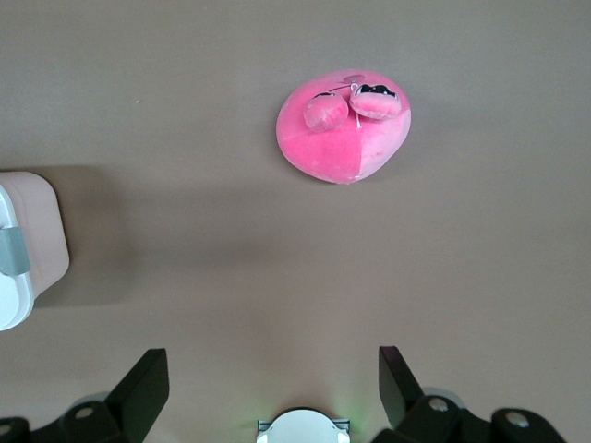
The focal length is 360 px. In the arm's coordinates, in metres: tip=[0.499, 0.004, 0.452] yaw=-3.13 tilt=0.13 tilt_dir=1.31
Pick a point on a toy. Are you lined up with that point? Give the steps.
Toy: pixel (343, 122)
Spot straight below the gripper: (297, 195)
Offset right in the image ≈ 0.060 m
Offset up in the image ≈ 0.113 m
Image right, in the arm's axes = (cos(yaw), sin(yaw)) = (cos(-3.13), sin(-3.13)) = (-1.000, -0.012)
Image up, in the arm's axes = (-sin(yaw), cos(yaw)) = (0.012, -1.000)
Move = offset right × image right + offset up × image up = 0.060 × (-1.000, -0.012) + 0.113 × (0.012, -1.000) = (-0.059, -0.114) m
Target = tip + move = (0.499, 0.004) + (-0.059, -0.114) = (0.440, -0.110) m
Length of the move = √((-0.059)² + (-0.114)²) = 0.128 m
Lined up (within 0.02 m)? 0.128 ≥ 0.02, so no
